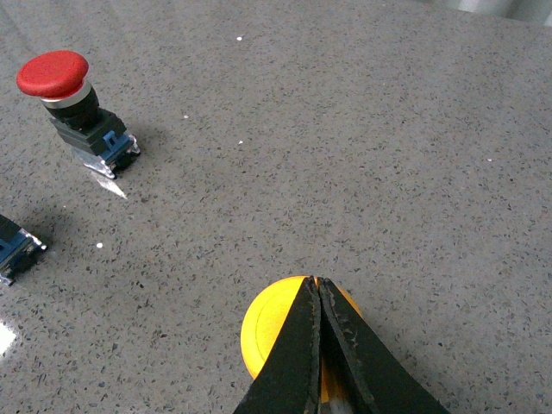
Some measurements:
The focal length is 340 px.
If the items were numbered upward starting from the bottom of the picture, which of the yellow button seen at 267,312 or the red cap seen at 53,75 gets the larger number?
Answer: The red cap
Which edge of the image, left or right, should be trimmed inward to remove the red cap seen at 53,75 while keeping the yellow button seen at 267,312?
Answer: Left
With view-space z negative in front of the camera, would the yellow button seen at 267,312 or the red cap seen at 53,75 have a z of smaller magnitude? Answer the yellow button seen at 267,312 or the red cap seen at 53,75.
Answer: The yellow button
If the red cap seen at 53,75 should be pushed away from the yellow button seen at 267,312, do the fingers go on its left or right side in the camera image?
Answer: Right
